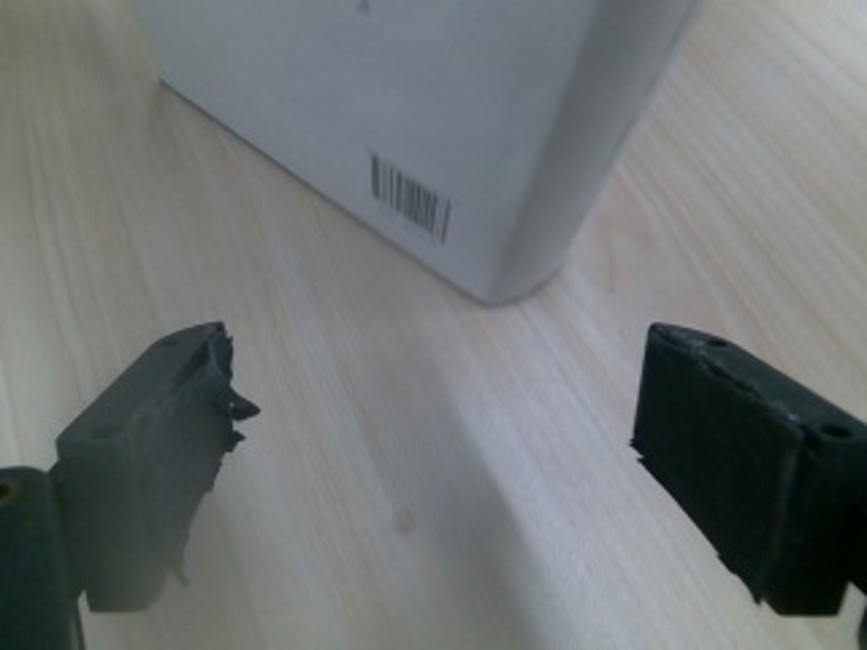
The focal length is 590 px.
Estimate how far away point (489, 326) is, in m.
0.18
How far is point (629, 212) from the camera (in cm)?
19.3
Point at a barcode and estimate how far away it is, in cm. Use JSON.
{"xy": [405, 196], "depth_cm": 16.4}
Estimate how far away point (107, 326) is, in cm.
17.5
